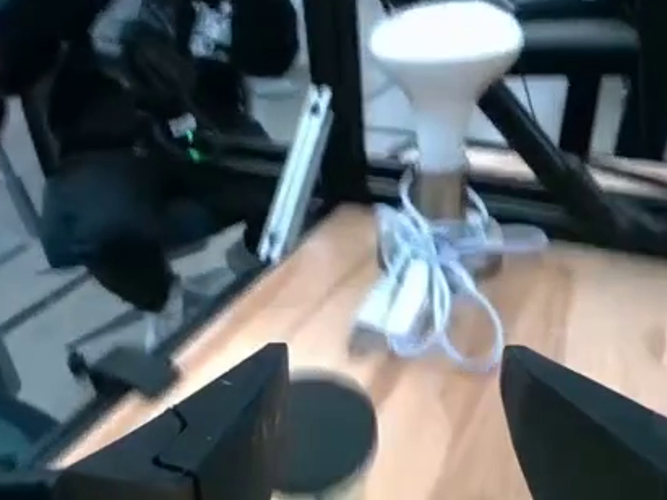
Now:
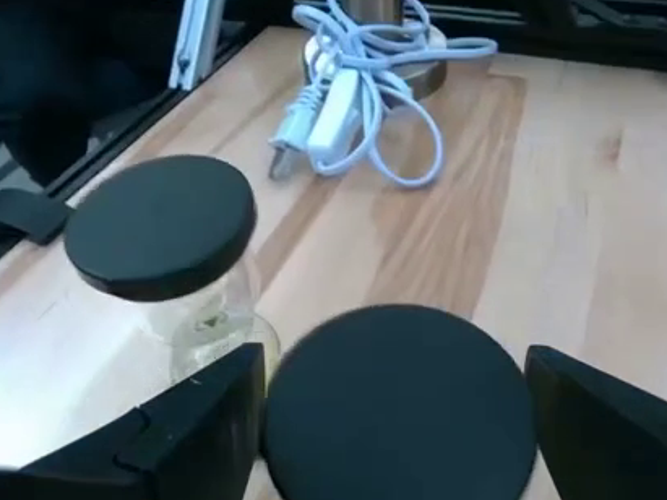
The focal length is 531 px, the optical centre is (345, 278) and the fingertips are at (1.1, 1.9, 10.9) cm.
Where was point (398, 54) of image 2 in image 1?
[463, 249]
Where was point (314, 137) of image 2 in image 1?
[391, 321]
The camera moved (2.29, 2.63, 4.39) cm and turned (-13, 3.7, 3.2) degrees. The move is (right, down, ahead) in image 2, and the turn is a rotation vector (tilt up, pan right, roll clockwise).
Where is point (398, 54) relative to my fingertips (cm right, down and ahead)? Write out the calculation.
Same point in image 1: (463, 249)
Lens distortion: small
Without the rotation = (463, 249) rotated by (13, -3.7, -3.2) degrees = (426, 120)
Disparity in y = 120 - 54 = 66 px
Pixels from centre = 120 - 278 = -158 px
Depth = (focal length × move down - pixels from centre × move ahead) / disparity = (531 × 2.63 - (-158) × 4.39) / 66 = (1396.53 - (-693.62)) / 66 = 2090.15 / 66 = 31.7 cm
Right of the camera = (x - centre x) × depth / focal length = (398 - 345) × 31.7 / 531 = 3.2 cm
Down from the camera = (y - centre y) × depth / focal length = (54 - 278) × 31.7 / 531 = -13.4 cm
Offset = (right, down, depth) - fingertips = (3.2, -13.4, 31.7) - (1.1, 1.9, 10.9) = (2.1, -15.3, 20.8) cm
Between the fingers? no
